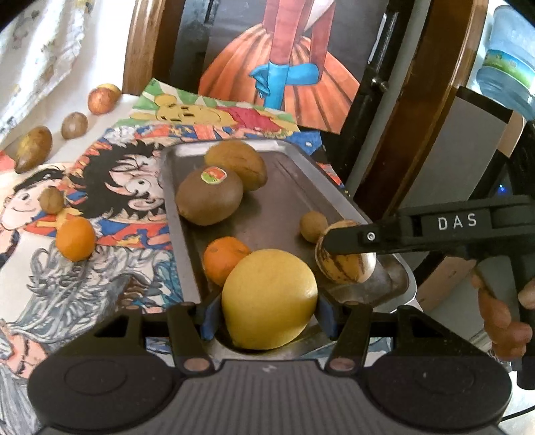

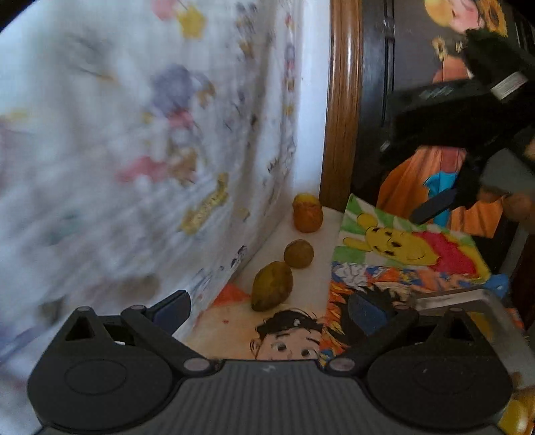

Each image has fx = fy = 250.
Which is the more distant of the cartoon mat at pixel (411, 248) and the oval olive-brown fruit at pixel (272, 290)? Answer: cartoon mat
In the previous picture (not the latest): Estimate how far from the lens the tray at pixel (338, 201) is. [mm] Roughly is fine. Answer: 286
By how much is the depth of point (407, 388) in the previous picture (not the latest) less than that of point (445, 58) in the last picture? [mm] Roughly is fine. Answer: 456
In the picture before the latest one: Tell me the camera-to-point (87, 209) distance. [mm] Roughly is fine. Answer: 191
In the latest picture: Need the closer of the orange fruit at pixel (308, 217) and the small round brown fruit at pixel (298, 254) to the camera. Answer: small round brown fruit
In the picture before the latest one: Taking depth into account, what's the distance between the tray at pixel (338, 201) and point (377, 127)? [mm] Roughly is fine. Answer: 836
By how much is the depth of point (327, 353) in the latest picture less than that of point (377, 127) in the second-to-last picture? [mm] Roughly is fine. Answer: 661
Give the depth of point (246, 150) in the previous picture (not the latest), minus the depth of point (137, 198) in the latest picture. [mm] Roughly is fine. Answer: 120
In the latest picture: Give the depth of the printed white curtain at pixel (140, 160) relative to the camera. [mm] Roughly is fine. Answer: 121
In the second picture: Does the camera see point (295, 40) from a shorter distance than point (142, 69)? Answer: No
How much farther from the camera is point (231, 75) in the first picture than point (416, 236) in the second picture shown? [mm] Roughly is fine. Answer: 172
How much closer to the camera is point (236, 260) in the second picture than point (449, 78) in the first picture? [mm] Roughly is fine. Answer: 211
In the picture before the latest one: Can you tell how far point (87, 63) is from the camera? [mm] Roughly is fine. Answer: 330
